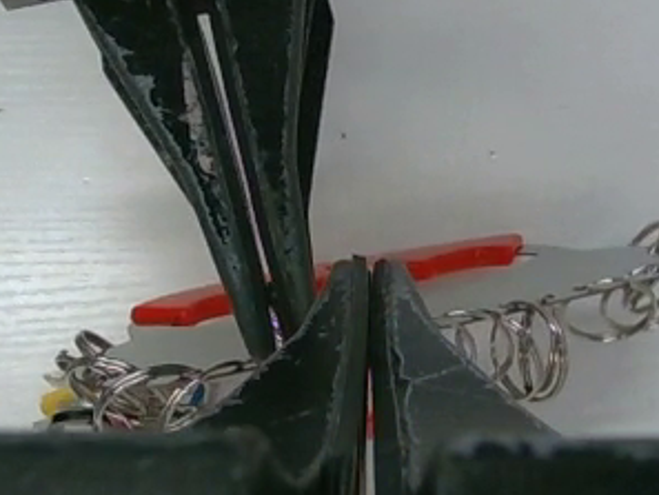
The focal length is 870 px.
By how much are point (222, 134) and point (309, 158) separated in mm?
36

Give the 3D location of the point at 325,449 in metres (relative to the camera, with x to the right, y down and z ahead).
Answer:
(0.000, 0.017, 0.073)

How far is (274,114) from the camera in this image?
140mm

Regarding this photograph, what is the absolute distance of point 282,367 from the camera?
97 mm

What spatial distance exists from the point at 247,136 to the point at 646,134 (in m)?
0.192

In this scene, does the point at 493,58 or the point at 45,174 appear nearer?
the point at 45,174

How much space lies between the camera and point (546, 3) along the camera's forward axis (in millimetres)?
302

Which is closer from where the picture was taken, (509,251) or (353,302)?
(353,302)

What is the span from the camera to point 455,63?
0.292m

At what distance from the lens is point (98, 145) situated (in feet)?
0.900

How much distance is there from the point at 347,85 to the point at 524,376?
110mm

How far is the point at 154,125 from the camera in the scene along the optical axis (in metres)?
0.140

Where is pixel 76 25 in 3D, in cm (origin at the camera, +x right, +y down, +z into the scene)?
(-8.3, -7.4, 28.7)

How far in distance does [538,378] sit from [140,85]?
16.7 centimetres

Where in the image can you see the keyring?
(453, 251)

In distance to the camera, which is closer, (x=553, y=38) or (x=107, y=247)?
(x=107, y=247)

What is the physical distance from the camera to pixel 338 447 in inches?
2.88

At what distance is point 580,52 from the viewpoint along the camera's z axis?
0.297 metres
